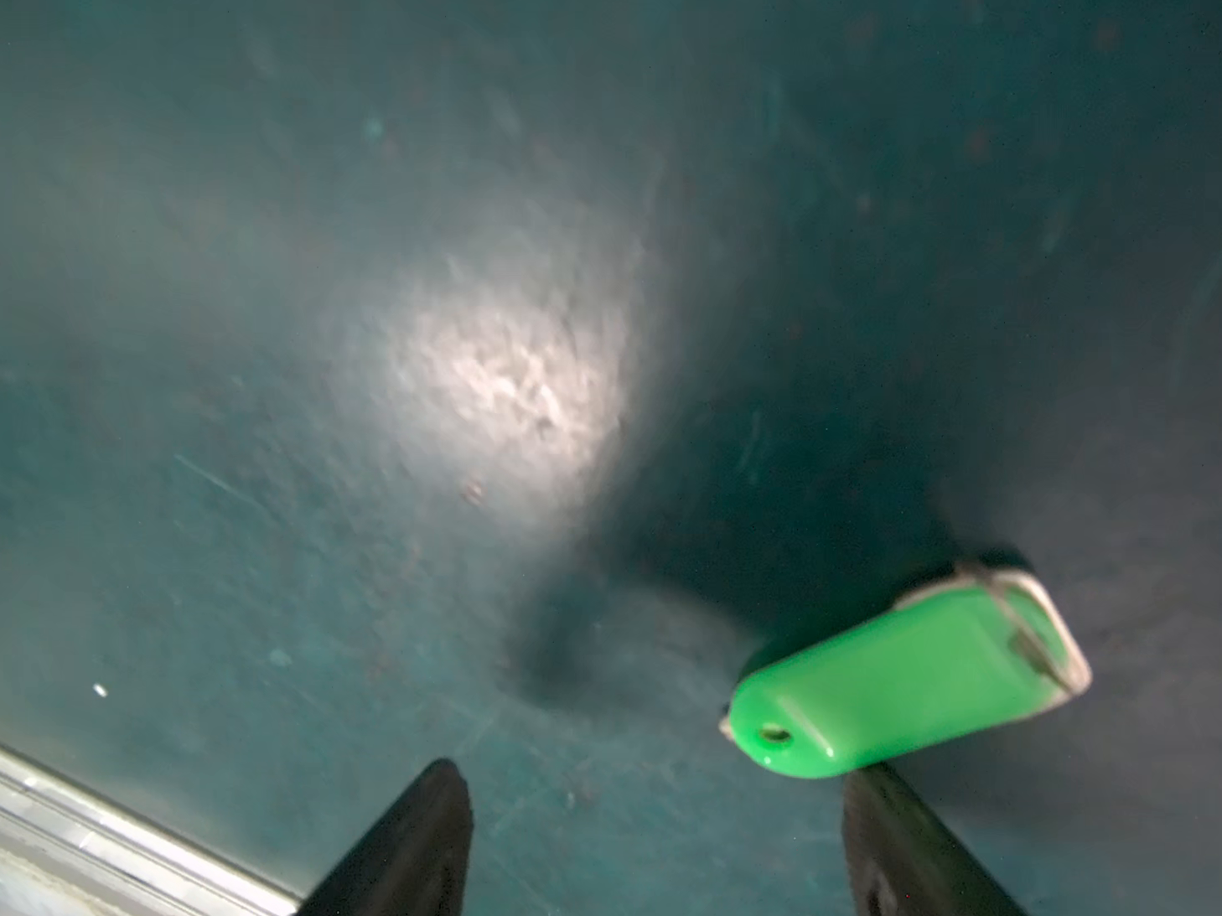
What's your best estimate of how long the green key tag at pixel (960, 663) is? 51 mm.
